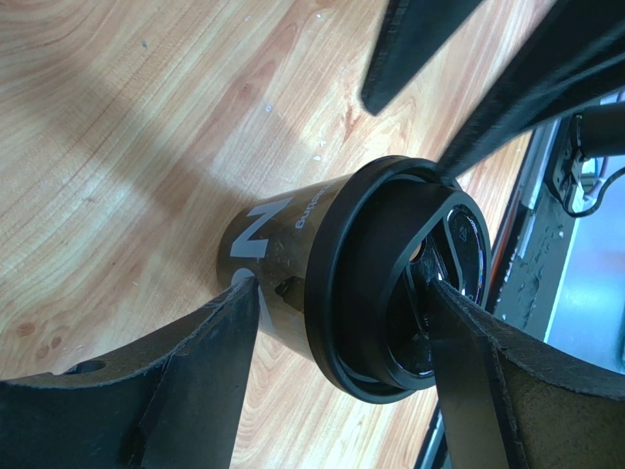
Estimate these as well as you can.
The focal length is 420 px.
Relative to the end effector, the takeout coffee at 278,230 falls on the left.
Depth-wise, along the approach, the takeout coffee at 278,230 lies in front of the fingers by 0.9 inches.
